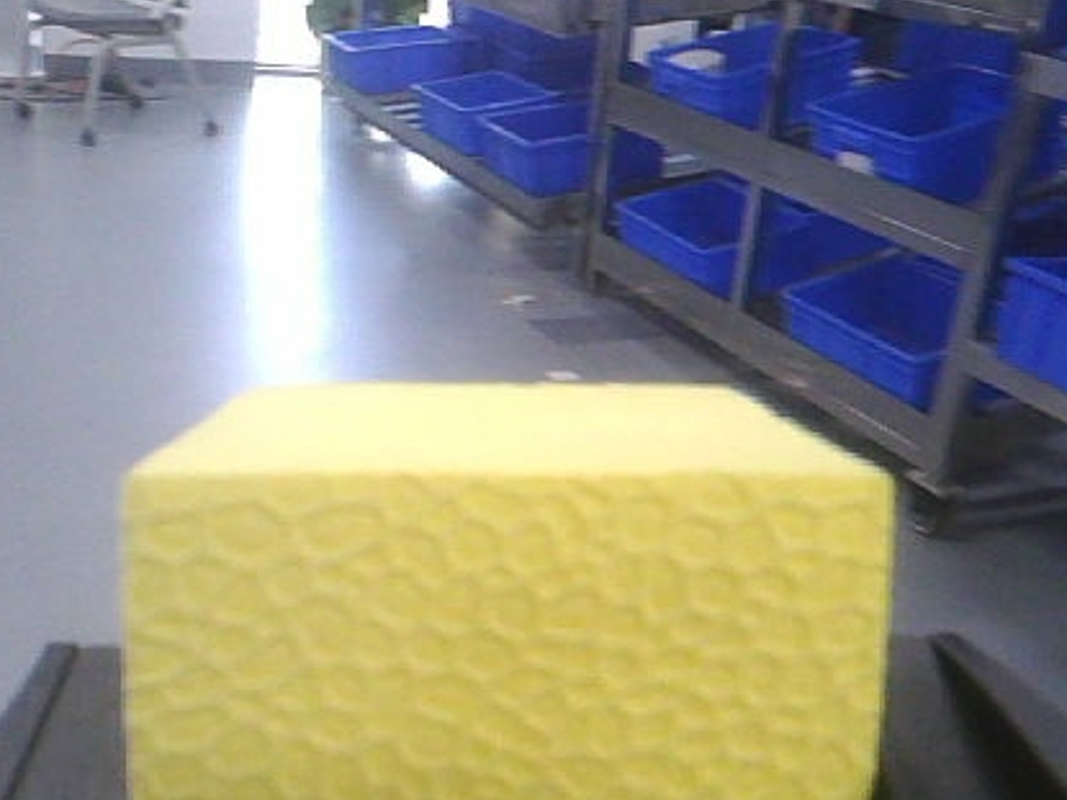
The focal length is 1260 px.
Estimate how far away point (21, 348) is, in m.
2.782
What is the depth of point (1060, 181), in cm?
246.5
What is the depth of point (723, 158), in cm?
294.3
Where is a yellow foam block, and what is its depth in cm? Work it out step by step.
Pixel: (505, 706)
Endpoints: (127, 711), (883, 711)
Size in the image = 883 - 127 = 756 px
Physical size: about 5.1 cm
Distance from the camera = focal length * physical size / size in the image = 1260 * 5.1 / 756 = 8.5 cm
